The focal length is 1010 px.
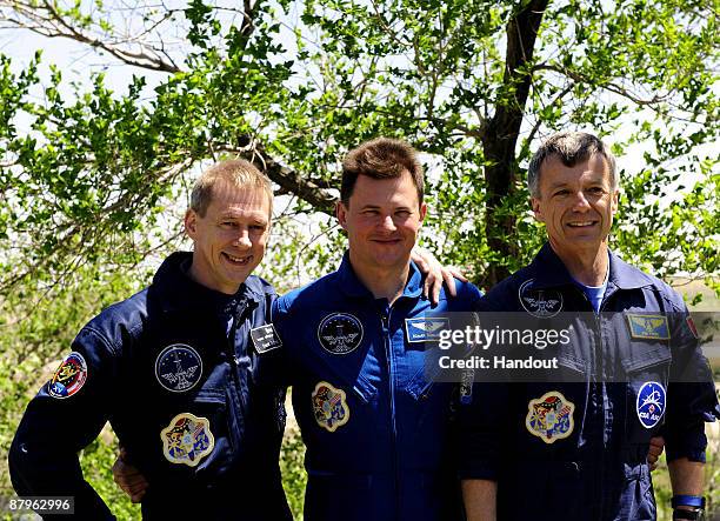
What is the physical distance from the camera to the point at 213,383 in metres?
3.35

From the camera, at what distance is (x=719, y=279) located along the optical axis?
6.03 metres

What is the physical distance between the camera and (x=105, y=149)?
233 inches

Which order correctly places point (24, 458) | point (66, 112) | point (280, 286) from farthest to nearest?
point (280, 286), point (66, 112), point (24, 458)

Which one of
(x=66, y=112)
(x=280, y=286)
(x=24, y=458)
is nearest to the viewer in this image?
(x=24, y=458)

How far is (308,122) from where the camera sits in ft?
21.3

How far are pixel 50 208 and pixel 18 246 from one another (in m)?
0.50

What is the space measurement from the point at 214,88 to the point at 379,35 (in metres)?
1.06

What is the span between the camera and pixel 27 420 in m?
3.20

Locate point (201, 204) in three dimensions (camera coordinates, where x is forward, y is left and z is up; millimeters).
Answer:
(3486, 545, 194)

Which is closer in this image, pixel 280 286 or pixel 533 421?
pixel 533 421

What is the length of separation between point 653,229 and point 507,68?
1.44 metres

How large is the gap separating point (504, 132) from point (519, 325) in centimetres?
352

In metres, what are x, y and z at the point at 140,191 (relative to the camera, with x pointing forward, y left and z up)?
(6.11, 1.32, 0.42)

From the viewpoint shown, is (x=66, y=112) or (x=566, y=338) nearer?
(x=566, y=338)

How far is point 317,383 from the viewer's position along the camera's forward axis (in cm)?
351

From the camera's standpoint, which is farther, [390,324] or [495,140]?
[495,140]

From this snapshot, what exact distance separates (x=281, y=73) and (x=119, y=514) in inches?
139

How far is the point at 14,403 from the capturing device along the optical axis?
8.46 meters

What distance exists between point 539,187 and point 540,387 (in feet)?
2.23

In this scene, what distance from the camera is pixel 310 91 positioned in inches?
254

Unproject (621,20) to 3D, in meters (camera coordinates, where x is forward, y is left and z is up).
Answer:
(6.24, -1.61, 1.48)

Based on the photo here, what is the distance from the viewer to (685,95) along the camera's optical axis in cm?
626
